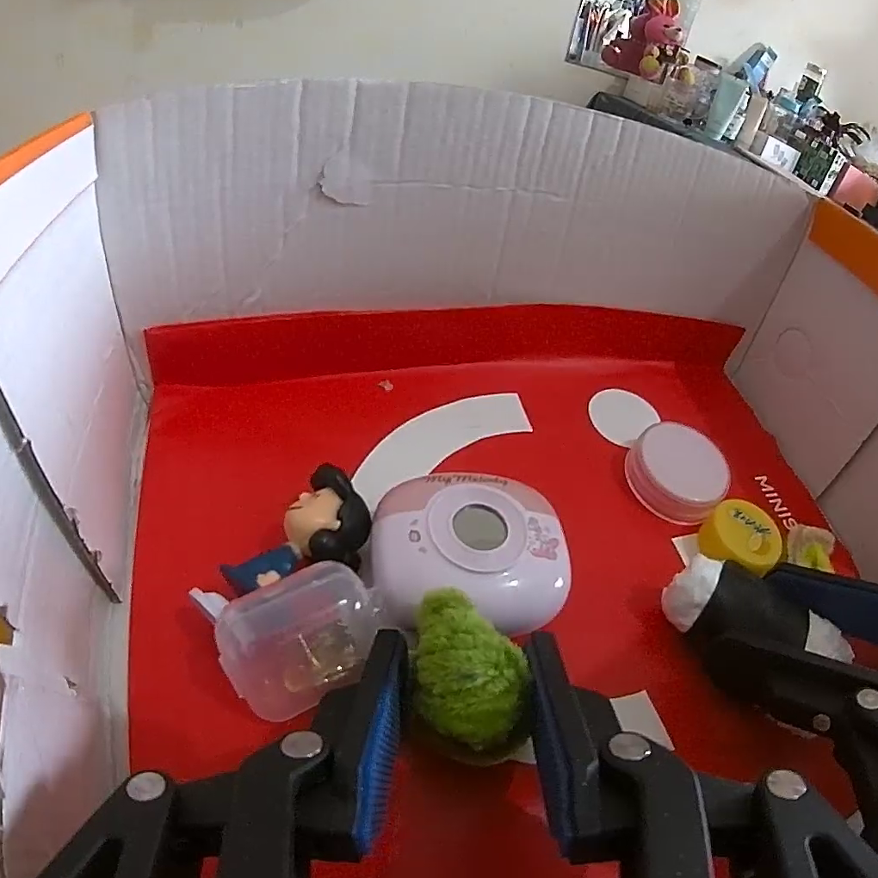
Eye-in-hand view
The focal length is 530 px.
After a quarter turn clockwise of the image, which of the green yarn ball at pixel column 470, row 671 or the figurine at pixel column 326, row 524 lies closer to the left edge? the green yarn ball
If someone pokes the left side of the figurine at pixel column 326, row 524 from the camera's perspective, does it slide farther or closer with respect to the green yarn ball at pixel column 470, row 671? closer
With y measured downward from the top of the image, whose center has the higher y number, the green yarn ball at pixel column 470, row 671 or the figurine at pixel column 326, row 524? the green yarn ball
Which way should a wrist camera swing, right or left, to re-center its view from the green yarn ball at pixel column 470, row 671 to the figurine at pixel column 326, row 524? left
